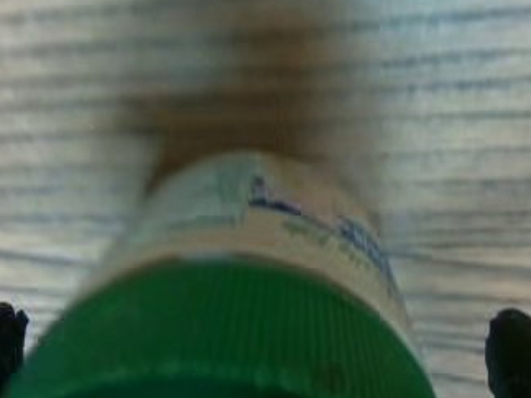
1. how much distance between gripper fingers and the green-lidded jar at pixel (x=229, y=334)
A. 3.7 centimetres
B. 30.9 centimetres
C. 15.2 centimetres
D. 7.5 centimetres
A. 3.7 centimetres
